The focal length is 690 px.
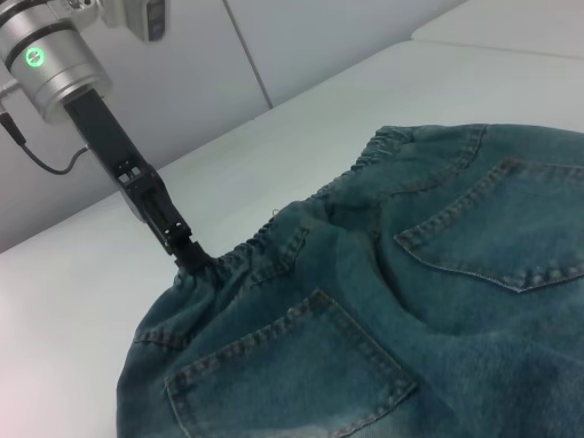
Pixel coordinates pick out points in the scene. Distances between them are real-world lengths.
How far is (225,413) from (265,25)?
22.18 inches

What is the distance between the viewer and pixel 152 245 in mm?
657

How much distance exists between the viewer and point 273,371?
1.341 feet

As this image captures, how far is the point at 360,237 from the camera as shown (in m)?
0.48

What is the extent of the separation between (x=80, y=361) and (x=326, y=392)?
0.23 meters

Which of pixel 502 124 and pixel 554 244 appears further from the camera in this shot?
pixel 502 124

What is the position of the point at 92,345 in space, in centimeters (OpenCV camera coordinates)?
(-15.2, 9.7, 53.5)

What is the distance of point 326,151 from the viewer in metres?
0.69

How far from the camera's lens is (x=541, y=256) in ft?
1.31

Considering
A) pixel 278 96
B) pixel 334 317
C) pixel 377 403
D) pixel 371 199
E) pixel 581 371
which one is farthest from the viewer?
pixel 278 96

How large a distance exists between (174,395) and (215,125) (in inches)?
19.69

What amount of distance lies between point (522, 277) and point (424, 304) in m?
0.06

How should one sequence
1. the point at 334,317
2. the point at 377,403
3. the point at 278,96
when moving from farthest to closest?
the point at 278,96 > the point at 334,317 > the point at 377,403

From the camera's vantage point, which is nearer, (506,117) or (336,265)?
(336,265)

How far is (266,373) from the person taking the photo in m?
0.41

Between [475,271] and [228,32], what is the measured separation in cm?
52.0

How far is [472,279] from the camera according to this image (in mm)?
407

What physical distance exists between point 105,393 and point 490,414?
0.901 ft

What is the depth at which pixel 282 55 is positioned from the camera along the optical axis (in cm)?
86.1

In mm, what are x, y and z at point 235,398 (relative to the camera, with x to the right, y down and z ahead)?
(-32, 103, 400)

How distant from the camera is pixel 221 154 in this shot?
2.662 ft

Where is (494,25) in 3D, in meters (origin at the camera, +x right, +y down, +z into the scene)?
(0.236, -0.226, 0.810)

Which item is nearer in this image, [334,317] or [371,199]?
[334,317]
